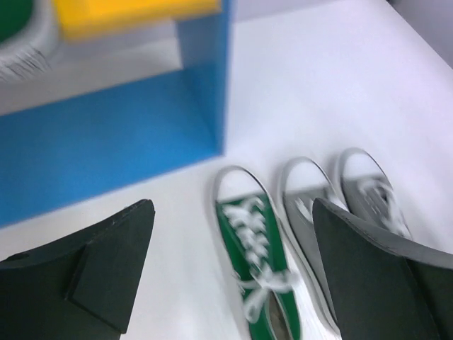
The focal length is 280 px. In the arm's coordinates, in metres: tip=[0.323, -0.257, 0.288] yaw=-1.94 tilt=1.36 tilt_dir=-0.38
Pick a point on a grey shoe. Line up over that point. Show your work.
Grey shoe: pixel (304, 182)
Where the gripper would land: (222, 274)
Offset right in the image ≈ 0.117 m
Offset up in the image ≈ 0.121 m
Image right, in the arm's axes = (cos(yaw), sin(yaw)) = (cos(-1.94), sin(-1.94)) = (-0.361, -0.933)
Image up, in the arm's axes = (-sin(yaw), cos(yaw)) = (0.933, -0.361)
Move = offset right * image right + offset up * image up = 0.117 * (-0.361, -0.933) + 0.121 * (0.933, -0.361) = (0.071, -0.153) m
Goal = tip + move = (0.323, -0.257) + (0.071, -0.153) = (0.394, -0.410) m
Length of the move = sqrt(0.071^2 + (-0.153)^2) = 0.169 m
Lined up already (within 0.02 m)? 0.169 >= 0.02, so no
